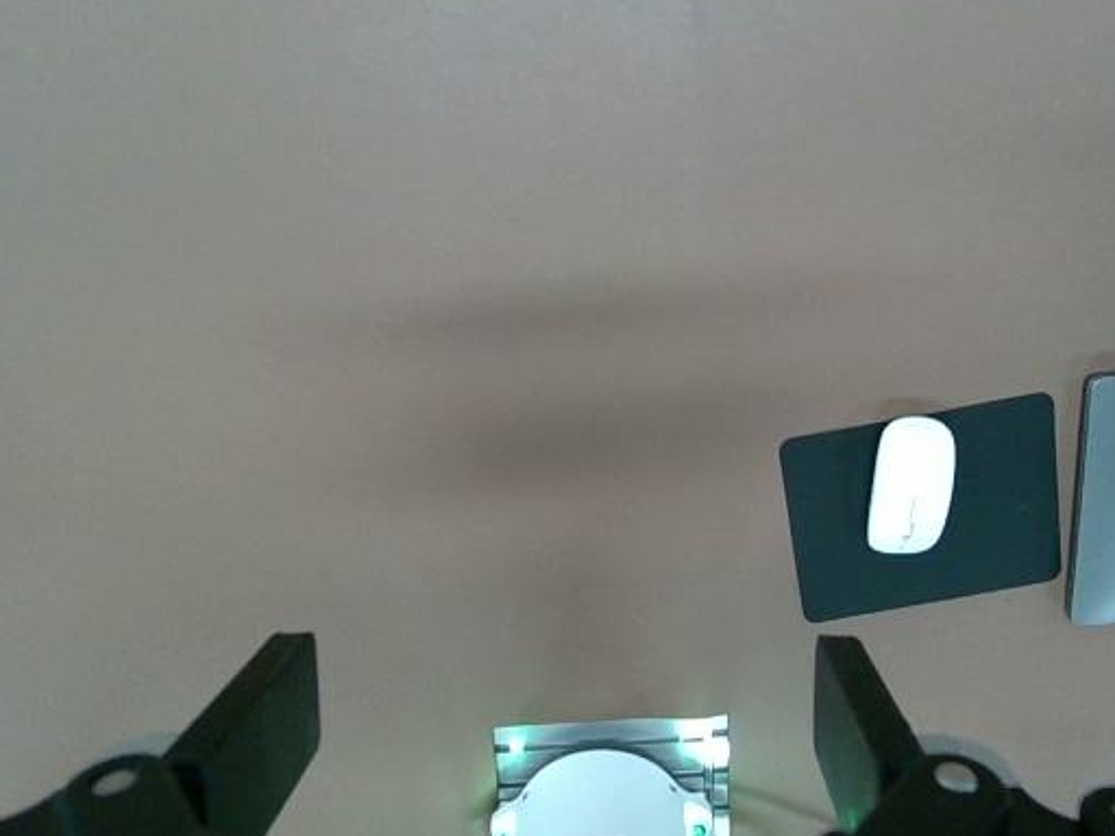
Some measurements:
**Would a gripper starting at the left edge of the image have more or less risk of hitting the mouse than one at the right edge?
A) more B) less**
B

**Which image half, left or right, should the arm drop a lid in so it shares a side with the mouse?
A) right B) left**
A

